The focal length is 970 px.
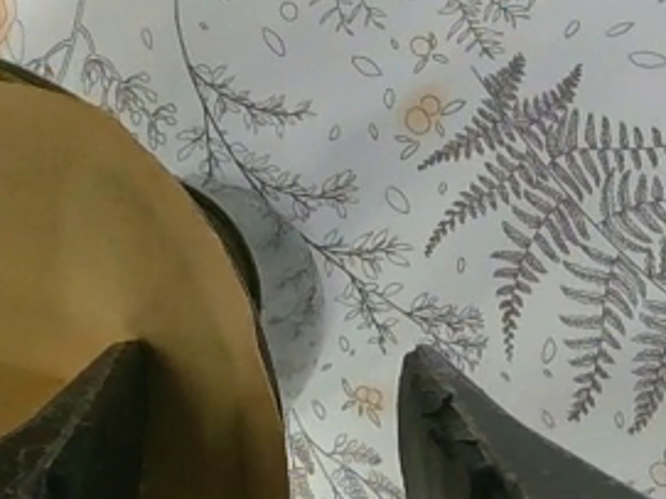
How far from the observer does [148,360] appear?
146 mm

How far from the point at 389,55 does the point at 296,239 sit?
0.224 feet

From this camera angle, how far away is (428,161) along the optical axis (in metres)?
0.319

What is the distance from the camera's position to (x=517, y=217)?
1.044ft

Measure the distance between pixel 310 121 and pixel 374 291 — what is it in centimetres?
6.0

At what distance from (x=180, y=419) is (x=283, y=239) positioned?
0.181m

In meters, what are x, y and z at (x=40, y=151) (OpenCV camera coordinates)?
(-0.037, -0.012, 0.120)

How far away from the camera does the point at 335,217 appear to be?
321 mm

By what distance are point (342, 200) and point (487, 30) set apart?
0.239ft

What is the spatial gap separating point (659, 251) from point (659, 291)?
0.042 ft

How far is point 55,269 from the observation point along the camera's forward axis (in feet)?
0.463

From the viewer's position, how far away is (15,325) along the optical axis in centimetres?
14.9

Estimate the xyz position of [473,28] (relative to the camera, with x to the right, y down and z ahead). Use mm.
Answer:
(45, -72, 318)

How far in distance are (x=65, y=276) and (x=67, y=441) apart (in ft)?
0.148

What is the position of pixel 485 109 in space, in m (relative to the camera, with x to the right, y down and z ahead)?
(0.049, -0.046, 0.318)

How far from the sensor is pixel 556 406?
0.318 metres

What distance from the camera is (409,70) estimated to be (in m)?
0.319

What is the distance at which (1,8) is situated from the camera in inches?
12.79
